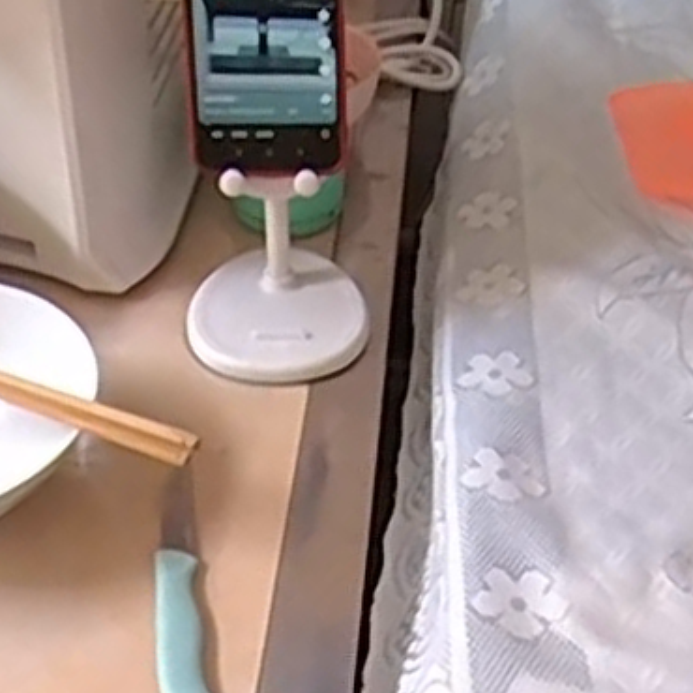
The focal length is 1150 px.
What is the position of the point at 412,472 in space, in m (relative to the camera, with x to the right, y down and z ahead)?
(0.038, 0.072, 0.655)

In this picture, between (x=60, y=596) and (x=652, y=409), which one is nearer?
(x=60, y=596)

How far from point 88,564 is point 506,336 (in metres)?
0.259

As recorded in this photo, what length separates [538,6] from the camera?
0.884 metres

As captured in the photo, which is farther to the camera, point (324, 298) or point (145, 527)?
point (324, 298)

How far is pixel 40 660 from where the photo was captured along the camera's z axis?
0.491m

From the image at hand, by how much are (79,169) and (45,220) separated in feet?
0.157

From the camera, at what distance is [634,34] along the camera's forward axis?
2.924 ft

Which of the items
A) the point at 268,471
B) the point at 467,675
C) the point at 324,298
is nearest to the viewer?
the point at 467,675

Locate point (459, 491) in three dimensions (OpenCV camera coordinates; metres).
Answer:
(0.054, 0.069, 0.548)

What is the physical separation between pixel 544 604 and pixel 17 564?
0.232 metres

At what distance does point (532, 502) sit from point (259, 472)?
0.136 m

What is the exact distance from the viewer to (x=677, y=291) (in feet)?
2.186

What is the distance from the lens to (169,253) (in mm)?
689

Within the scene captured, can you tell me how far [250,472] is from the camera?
1.896ft

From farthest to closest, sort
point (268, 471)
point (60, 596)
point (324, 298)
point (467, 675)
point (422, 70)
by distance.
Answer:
point (422, 70) → point (324, 298) → point (268, 471) → point (60, 596) → point (467, 675)

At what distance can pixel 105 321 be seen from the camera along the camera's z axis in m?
0.657

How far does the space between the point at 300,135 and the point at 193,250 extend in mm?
146

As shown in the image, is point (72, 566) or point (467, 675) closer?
point (467, 675)

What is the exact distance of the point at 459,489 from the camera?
21.71 inches

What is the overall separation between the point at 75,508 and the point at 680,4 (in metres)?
0.639

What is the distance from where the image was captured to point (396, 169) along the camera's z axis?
80.3 centimetres

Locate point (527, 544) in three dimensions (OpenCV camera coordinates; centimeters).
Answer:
(8.2, 8.9, 51.7)
